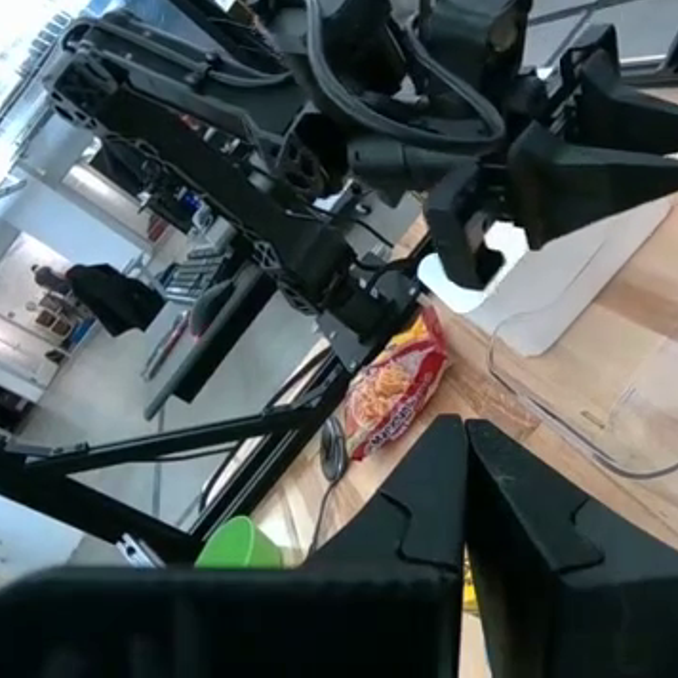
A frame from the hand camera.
(1) What's the real length of the chicken noodle soup packet at (393,389), longest dimension?
Solution: About 0.133 m, I think.
(2) Let me know the depth of the chicken noodle soup packet at (393,389).
Solution: It's 0.580 m away.
